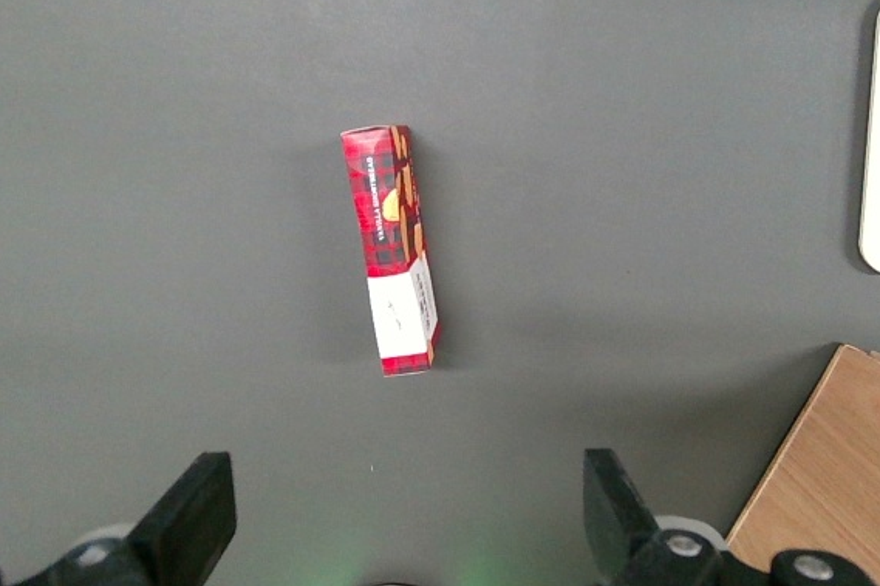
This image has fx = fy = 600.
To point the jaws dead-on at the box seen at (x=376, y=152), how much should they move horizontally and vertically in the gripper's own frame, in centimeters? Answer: 4.4 to the left; 8.6 up
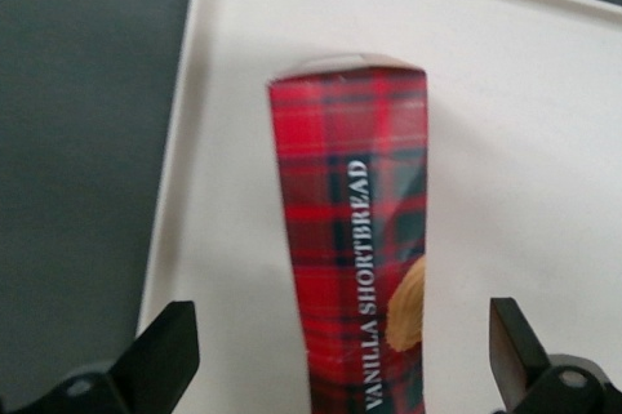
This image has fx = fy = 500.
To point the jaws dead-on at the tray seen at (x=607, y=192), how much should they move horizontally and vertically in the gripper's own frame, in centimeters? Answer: 12.5 to the right; 1.4 up
